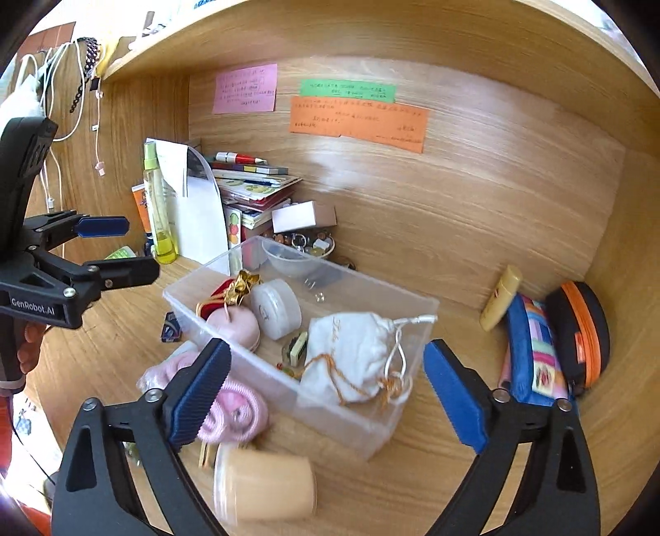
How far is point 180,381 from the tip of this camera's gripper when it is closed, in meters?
0.076

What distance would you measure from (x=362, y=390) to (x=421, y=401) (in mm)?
84

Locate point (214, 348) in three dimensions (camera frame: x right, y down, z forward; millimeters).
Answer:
(-46, 31, 95)

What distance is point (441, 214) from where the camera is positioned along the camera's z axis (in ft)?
1.083

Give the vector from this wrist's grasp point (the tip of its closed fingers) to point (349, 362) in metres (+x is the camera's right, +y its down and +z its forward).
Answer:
(0.020, 0.044, 0.093)

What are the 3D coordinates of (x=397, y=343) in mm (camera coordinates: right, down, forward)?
(63, 61, 213)

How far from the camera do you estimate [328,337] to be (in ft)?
0.863

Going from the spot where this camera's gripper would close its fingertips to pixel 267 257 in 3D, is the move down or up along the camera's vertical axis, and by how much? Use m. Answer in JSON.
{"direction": "up", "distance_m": 0.061}

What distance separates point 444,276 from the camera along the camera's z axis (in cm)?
37.0

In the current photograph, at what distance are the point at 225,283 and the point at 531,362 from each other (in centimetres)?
37.3

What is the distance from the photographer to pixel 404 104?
0.273 metres

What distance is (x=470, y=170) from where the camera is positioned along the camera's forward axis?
0.282m

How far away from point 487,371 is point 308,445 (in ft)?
0.790

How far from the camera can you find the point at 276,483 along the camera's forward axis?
121mm

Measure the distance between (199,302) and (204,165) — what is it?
175 mm

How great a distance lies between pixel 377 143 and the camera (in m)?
0.320

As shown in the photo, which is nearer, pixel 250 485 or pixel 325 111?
pixel 250 485

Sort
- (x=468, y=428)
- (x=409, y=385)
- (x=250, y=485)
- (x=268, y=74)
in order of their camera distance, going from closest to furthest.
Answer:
(x=468, y=428)
(x=250, y=485)
(x=409, y=385)
(x=268, y=74)

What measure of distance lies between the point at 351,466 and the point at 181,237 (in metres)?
0.435

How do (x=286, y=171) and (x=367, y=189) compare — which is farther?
(x=286, y=171)

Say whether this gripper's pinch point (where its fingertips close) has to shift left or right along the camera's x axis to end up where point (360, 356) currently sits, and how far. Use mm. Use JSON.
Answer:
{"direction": "right", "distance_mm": 30}

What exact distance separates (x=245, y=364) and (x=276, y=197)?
0.253 m

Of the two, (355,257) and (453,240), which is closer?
(453,240)

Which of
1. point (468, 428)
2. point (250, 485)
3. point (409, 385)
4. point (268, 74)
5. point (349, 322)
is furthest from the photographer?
point (268, 74)

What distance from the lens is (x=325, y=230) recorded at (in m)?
0.400

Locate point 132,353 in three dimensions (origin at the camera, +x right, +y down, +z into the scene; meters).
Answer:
(-0.244, 0.100, 0.241)

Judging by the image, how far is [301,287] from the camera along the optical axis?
0.367m
